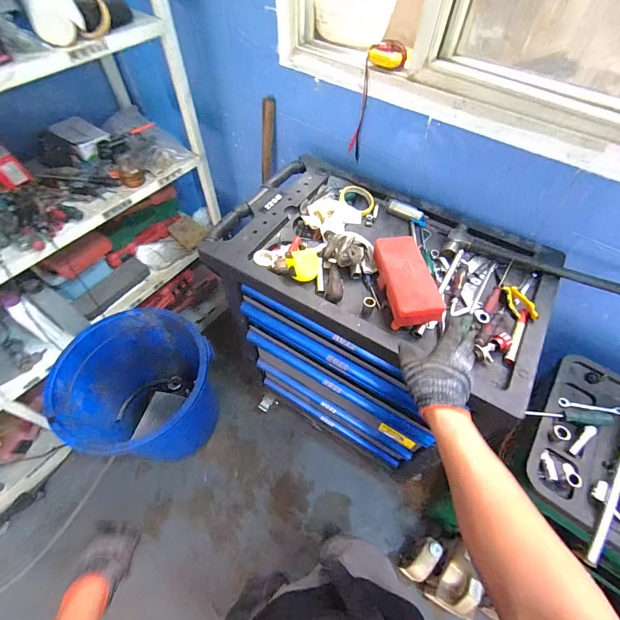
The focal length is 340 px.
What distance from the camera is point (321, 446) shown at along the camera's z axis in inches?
56.40

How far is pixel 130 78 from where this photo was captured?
124.3cm

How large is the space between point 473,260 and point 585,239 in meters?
0.252

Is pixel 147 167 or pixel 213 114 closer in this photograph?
pixel 147 167

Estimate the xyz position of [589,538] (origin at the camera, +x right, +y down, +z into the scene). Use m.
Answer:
(0.523, 0.428, 0.627)

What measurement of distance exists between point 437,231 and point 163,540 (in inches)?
59.18

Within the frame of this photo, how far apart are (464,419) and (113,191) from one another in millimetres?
1163

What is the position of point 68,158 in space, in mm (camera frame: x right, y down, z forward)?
(-820, -516, 1139)

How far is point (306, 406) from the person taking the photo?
127.7cm

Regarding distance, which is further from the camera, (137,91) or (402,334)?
(137,91)

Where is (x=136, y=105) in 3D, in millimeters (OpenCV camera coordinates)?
(-677, -798, 1307)

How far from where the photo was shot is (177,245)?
1432 mm

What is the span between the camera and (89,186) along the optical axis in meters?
1.063

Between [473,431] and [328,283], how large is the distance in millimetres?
397

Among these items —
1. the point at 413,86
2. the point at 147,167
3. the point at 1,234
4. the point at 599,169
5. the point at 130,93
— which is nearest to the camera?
the point at 599,169

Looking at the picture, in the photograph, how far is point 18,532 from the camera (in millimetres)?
1278

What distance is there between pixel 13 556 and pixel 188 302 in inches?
44.92

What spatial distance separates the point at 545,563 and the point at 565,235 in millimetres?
748

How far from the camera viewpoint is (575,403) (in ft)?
2.535

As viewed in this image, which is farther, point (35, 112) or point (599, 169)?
point (35, 112)

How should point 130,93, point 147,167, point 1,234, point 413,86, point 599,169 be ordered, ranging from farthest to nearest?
point 130,93 > point 147,167 > point 1,234 > point 413,86 > point 599,169

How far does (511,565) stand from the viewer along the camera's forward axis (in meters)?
0.336

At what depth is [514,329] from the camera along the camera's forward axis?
2.285ft
